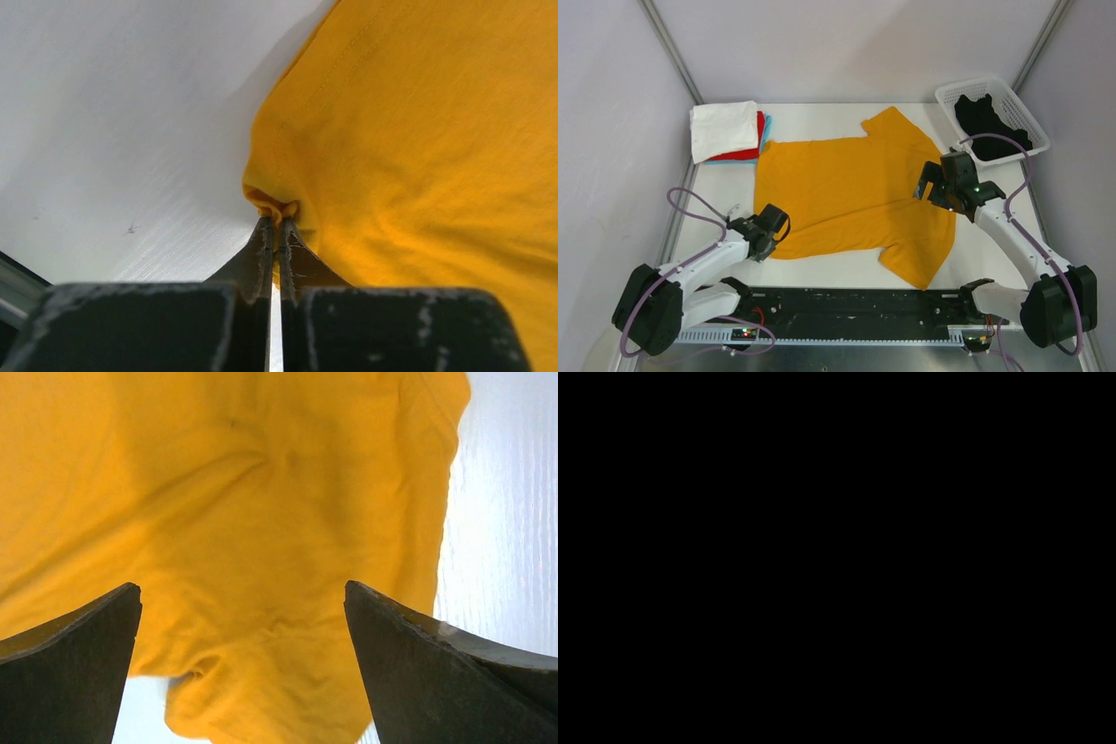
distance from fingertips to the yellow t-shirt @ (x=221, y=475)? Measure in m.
0.128 metres
